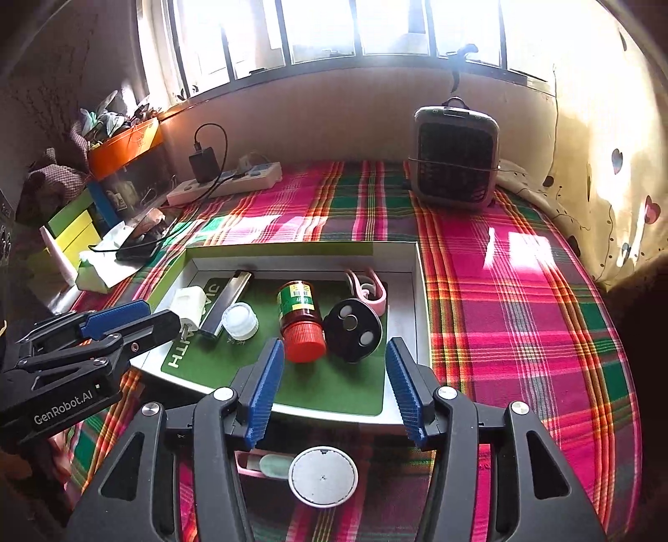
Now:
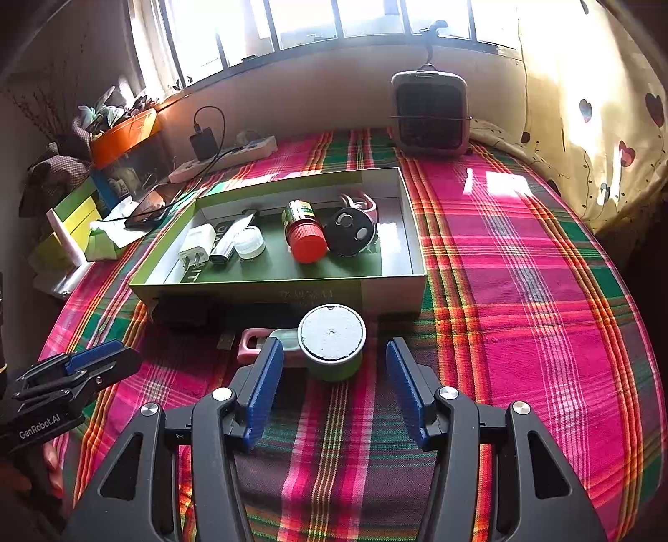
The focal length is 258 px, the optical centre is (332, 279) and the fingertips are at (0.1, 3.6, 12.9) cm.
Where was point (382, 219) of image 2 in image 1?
[391, 306]
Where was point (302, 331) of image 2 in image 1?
[293, 474]
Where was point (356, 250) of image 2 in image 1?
[358, 357]
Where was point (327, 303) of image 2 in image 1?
[320, 444]
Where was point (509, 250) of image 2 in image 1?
[524, 353]
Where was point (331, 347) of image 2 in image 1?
[321, 493]
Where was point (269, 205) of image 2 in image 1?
[265, 267]
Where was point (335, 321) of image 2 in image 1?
[327, 467]
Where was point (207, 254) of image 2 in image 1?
[196, 326]
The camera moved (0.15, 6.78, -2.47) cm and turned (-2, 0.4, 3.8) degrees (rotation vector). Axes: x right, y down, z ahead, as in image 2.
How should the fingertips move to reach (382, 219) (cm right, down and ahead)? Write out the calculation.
Same point in image 1: (391, 306)
Lens distortion: small
With the camera's turn undone = (391, 306) rotated by (2, -0.4, -3.8) degrees = (390, 293)
Disparity in y = 293 - 219 = 74 px
Pixels from centre = 293 - 279 = 14 px
Depth = (focal length * move down - pixels from centre * move ahead) / disparity = (258 * 6.78 - 14 * (-2.47)) / 74 = (1749.24 - (-34.58)) / 74 = 1783.82 / 74 = 24.1 cm
Right of the camera ~ 4.9 cm
Down from the camera ~ -5.8 cm
Offset = (right, down, depth) - fingertips = (4.9, -5.8, 24.1) - (0.1, 3.6, 12.9) = (4.8, -9.4, 11.2) cm
Would the fingertips close on that exact spot? no
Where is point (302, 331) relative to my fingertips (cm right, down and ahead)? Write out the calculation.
Same point in image 1: (293, 474)
Lens distortion: too large to triangulate
Depth ~ 12.7 cm
Right of the camera = (x - centre x) * depth / focal length = (302 - 332) * 12.7 / 258 = -1.5 cm
Down from the camera = (y - centre y) * depth / focal length = (331 - 279) * 12.7 / 258 = 2.6 cm
Offset = (right, down, depth) - fingertips = (-1.5, 2.6, 12.7) - (0.1, 3.6, 12.9) = (-1.6, -1.0, -0.2) cm
Would the fingertips close on that exact spot? maybe
